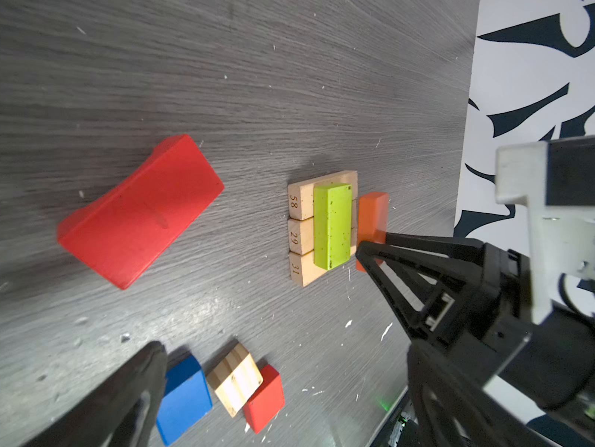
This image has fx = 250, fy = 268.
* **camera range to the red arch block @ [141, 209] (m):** 0.097
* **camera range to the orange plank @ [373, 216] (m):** 0.192
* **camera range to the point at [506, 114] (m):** 0.500
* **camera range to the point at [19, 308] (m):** 0.097
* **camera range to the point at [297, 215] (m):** 0.189
